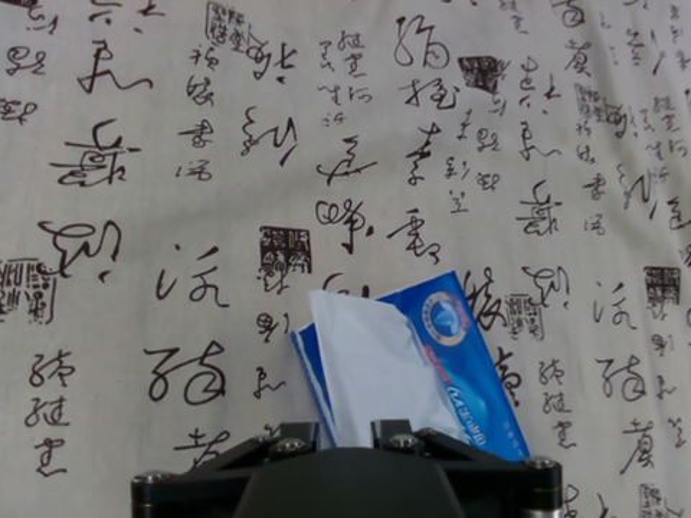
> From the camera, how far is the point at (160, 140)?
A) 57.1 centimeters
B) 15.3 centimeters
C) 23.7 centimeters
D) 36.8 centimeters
D
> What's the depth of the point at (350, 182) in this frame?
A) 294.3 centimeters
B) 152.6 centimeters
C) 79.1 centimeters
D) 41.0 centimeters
D
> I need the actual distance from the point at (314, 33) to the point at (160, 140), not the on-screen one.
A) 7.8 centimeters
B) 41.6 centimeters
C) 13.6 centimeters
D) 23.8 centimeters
C
